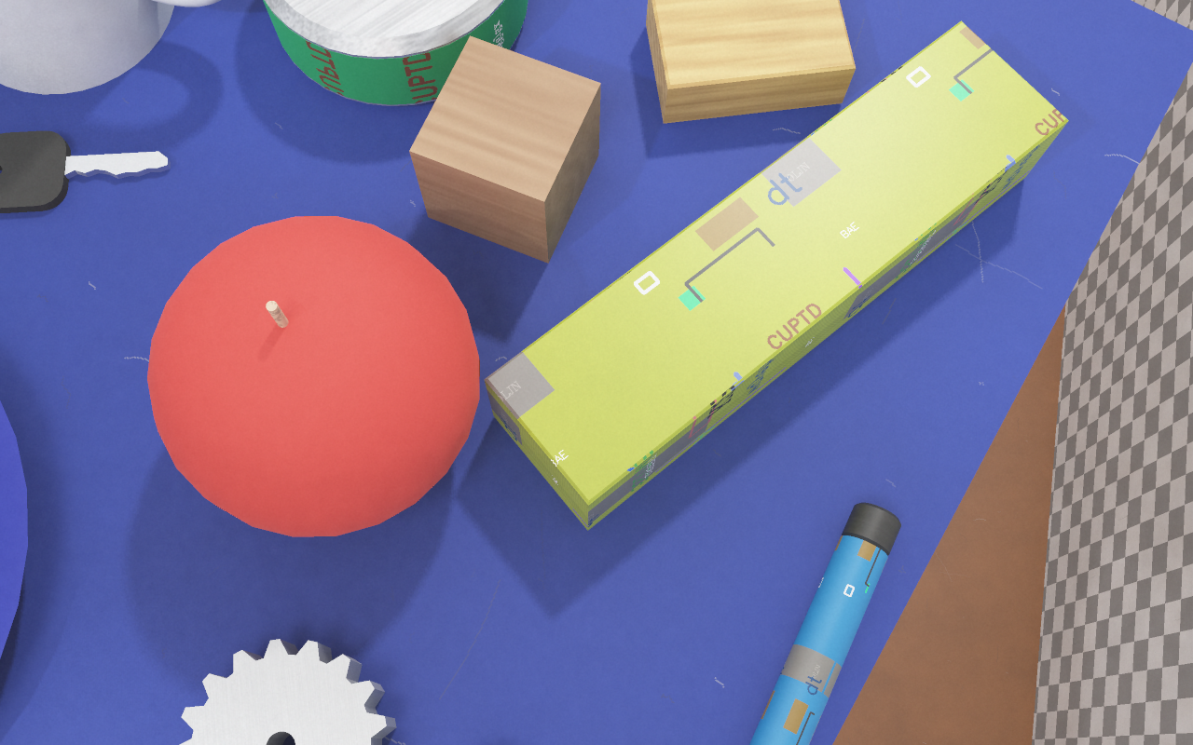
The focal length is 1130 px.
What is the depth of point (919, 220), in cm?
31.7
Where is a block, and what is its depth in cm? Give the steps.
Location: (747, 56)
Endpoints: (653, 62), (848, 40)
Apparent span = √((848 − 653)² + (62 − 40)²) = 196 px
Real span ≈ 6.1 cm
Depth = focal length × real span / apparent span = 1130 × 6.1 / 196 = 35.2 cm
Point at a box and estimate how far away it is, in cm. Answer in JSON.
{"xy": [769, 273], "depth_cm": 31.2}
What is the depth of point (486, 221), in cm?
34.0
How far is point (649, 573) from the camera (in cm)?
32.0
